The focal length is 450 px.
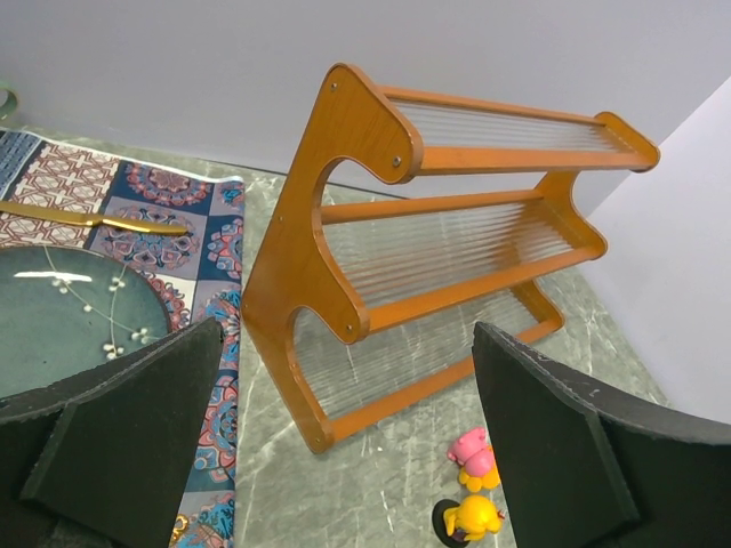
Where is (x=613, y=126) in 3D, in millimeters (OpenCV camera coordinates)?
(348, -210, 617)

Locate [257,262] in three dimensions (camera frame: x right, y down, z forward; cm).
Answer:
(-11.1, -1.6, 46.7)

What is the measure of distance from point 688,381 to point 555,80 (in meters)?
0.577

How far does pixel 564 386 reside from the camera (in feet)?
0.292

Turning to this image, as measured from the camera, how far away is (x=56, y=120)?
576mm

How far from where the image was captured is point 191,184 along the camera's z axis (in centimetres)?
62.3

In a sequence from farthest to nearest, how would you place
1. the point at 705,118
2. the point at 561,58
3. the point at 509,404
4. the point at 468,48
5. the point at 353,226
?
the point at 705,118
the point at 561,58
the point at 468,48
the point at 353,226
the point at 509,404

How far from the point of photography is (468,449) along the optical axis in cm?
48.4

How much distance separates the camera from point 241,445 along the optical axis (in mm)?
419

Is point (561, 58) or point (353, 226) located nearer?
point (353, 226)

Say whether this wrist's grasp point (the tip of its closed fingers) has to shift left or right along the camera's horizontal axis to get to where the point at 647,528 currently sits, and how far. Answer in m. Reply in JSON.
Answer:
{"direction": "right", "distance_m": 0.046}

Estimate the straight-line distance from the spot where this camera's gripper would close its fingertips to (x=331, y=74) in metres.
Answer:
0.251

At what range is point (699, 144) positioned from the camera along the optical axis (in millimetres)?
807

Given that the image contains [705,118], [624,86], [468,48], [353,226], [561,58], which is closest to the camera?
[353,226]

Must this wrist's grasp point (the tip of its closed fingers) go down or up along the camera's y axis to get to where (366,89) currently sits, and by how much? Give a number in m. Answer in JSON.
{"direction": "up", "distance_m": 0.147}

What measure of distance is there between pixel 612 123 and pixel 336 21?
1.317 feet

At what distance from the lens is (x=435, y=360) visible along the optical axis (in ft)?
1.963

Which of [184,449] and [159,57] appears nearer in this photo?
[184,449]

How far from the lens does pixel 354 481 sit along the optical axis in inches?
17.42

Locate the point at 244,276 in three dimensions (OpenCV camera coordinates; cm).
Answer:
(-14.8, 0.0, 55.7)

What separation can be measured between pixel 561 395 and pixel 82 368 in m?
0.428

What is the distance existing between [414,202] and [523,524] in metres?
0.443

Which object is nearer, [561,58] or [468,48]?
[468,48]

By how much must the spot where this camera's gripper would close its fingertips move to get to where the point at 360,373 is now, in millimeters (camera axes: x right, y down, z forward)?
(2, 97, 381)

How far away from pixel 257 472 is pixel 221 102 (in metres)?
0.473

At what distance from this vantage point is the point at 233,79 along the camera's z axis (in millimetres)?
586

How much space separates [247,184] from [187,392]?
0.596 meters
